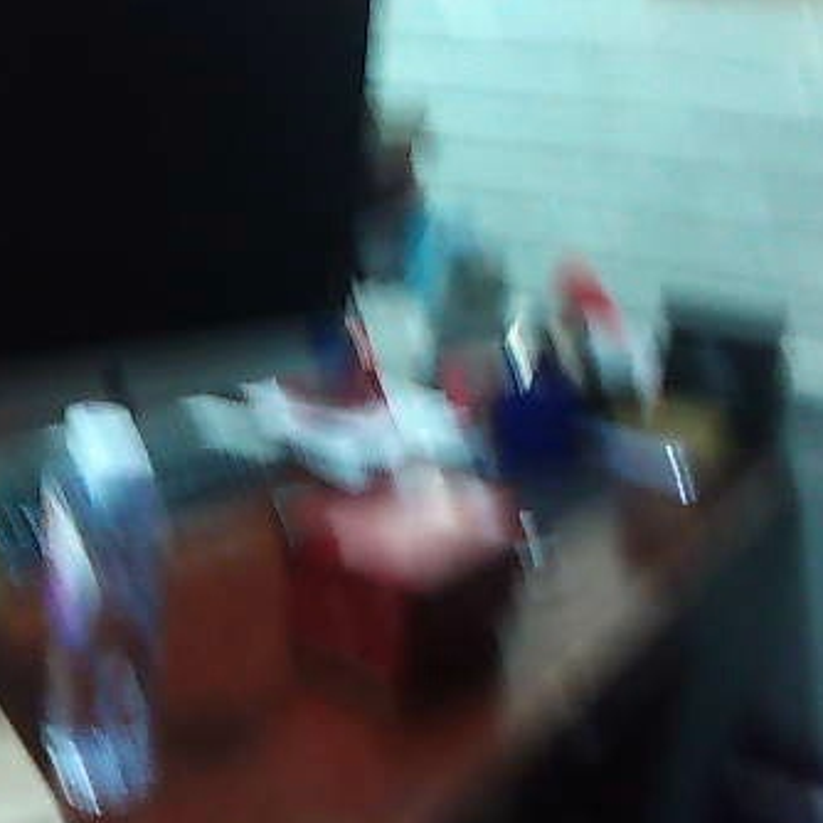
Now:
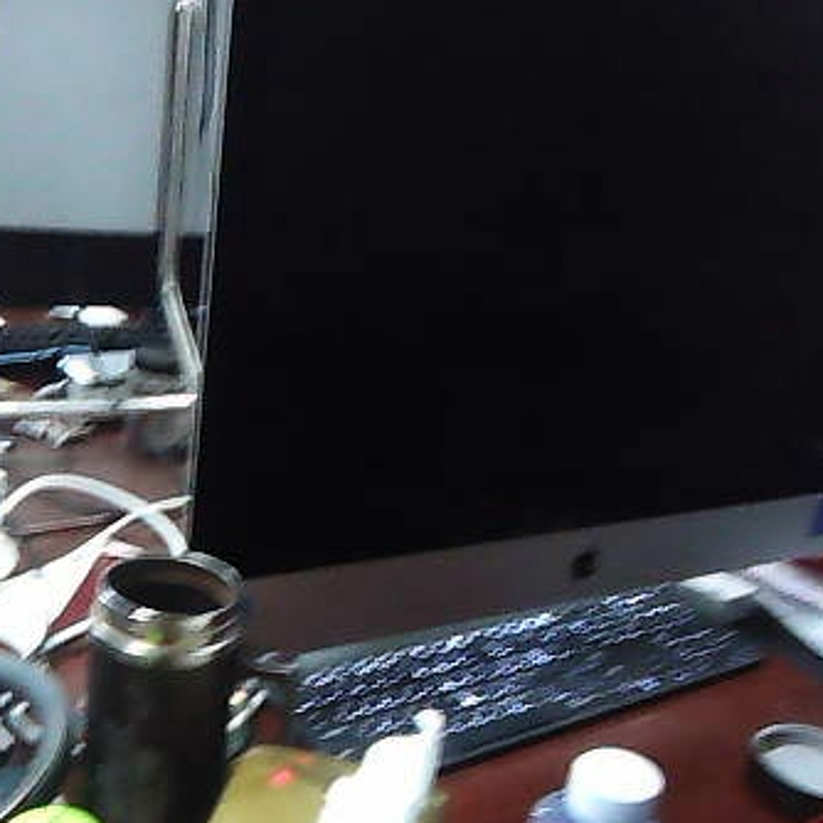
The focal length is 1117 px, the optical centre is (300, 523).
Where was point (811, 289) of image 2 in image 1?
[255, 131]
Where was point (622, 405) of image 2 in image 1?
[113, 233]
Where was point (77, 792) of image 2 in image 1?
out of view
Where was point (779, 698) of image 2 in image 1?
[302, 486]
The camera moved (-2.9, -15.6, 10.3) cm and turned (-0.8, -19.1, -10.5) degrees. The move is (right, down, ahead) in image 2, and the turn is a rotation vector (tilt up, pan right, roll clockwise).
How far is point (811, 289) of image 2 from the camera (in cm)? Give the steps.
In image 1: (255, 131)
Lens distortion: small
Without the rotation = (255, 131) rotated by (0.8, 19.1, 10.5) degrees = (716, 125)
Disparity in y = 125 − 289 = -164 px
Pixels from centre = 125 − 523 = -398 px
Depth = (focal length × move down − pixels from centre × move ahead) / disparity = (1117 × (-15.6) − (-398) × 10.3) / (-164) = (-17425.2 − (-4099.4)) / (-164) = -13325.8 / (-164) = 81.3 cm
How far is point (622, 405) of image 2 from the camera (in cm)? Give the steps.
In image 1: (113, 233)
Lens distortion: small
Without the rotation = (113, 233) rotated by (0.8, 19.1, 10.5) degrees = (545, 219)
Disparity in y = 219 − 405 = -186 px
Pixels from centre = 219 − 523 = -304 px
Depth = (focal length × move down − pixels from centre × move ahead) / disparity = (1117 × (-15.6) − (-304) × 10.3) / (-186) = (-17425.2 − (-3131.2)) / (-186) = -14294 / (-186) = 76.8 cm
